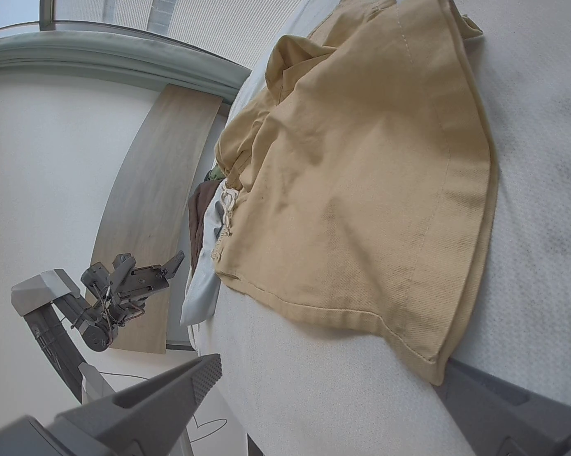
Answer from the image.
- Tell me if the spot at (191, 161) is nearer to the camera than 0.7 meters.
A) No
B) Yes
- A
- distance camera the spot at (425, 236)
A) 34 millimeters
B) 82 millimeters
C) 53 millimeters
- B
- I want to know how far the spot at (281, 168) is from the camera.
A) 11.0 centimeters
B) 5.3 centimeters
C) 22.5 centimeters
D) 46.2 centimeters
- C
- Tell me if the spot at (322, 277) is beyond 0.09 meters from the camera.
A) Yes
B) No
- A
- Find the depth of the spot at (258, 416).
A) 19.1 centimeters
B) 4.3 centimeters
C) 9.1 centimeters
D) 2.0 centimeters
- A
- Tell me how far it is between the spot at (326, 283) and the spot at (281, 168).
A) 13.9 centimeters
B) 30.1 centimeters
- A
